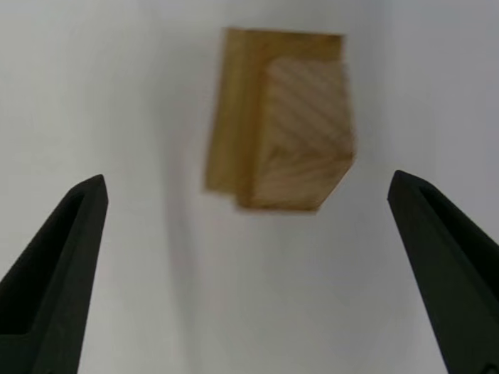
Query: Verify: width of the block at (281, 154) > 0.07 m? Write 1 for yes and 0 for no.
Result: 0
